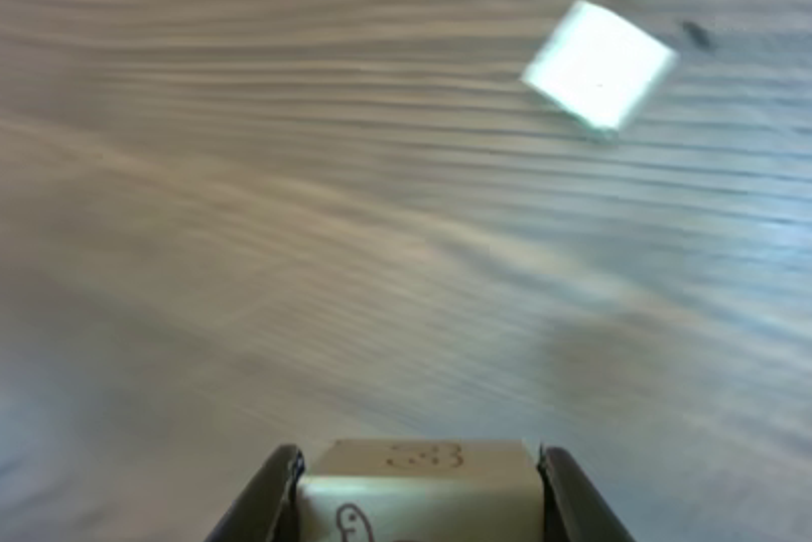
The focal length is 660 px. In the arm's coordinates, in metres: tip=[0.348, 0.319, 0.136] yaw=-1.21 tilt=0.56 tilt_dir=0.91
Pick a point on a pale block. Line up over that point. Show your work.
Pale block: at (418, 508)
Going straight down, the gripper lands at: (417, 486)
Gap right in the image ≈ 0.004 m
Gap up in the image ≈ 0.000 m
Image right, in the arm's axes = (cos(yaw), sin(yaw)) = (cos(-1.21), sin(-1.21)) = (0.353, -0.936)
Image up, in the arm's axes = (-sin(yaw), cos(yaw)) = (0.936, 0.353)
Move = gap right × image right + gap up × image up = 0.004 × (0.353, -0.936) + 0.000 × (0.936, 0.353) = (0.001, -0.004) m
Target = tip + move = (0.348, 0.319) + (0.001, -0.004) = (0.349, 0.315) m
Distance to move = √(0.001² + (-0.004)²) = 0.004 m
Already lined up (within 0.02 m)? 0.004 < 0.02, so yes
